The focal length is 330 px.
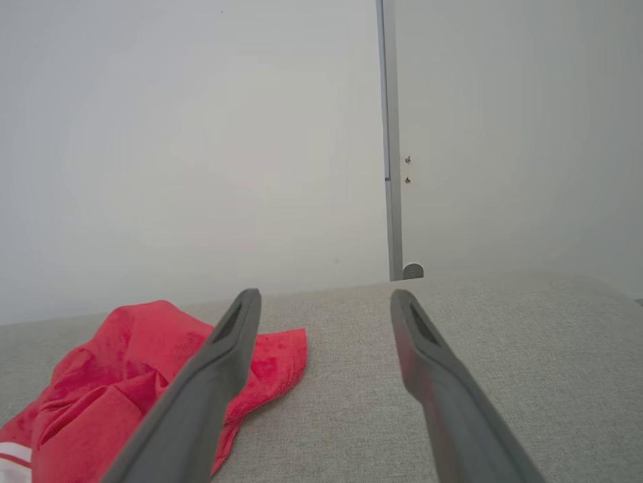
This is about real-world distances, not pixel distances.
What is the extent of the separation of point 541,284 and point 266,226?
428mm

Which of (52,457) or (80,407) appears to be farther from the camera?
(80,407)

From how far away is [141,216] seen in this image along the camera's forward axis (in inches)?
23.39

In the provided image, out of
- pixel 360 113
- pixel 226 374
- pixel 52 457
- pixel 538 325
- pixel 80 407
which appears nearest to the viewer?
pixel 226 374

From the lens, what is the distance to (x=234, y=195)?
57.7 centimetres

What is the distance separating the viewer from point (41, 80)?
49.5 cm

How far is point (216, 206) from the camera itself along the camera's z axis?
1.922ft

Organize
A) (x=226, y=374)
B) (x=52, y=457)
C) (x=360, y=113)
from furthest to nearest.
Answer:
(x=360, y=113) > (x=52, y=457) > (x=226, y=374)

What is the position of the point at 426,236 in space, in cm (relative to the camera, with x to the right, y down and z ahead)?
(21.7, -0.9, 68.1)

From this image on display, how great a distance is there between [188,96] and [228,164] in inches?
4.61

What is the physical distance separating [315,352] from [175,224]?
40.4cm

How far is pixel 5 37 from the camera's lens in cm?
46.9

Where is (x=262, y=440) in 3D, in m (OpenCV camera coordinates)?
(-0.044, 0.149, 0.246)

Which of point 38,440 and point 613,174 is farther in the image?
point 613,174

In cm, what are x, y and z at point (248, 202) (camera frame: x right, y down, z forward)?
(-12.8, -6.7, 58.3)

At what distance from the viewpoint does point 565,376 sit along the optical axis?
271 millimetres

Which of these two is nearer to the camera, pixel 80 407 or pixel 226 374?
pixel 226 374

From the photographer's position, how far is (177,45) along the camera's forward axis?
481 mm

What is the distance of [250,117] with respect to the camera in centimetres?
52.4

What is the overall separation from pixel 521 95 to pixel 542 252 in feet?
1.073

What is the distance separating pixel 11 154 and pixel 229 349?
2.306 ft

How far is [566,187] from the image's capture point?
0.636 meters

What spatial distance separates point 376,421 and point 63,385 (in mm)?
244
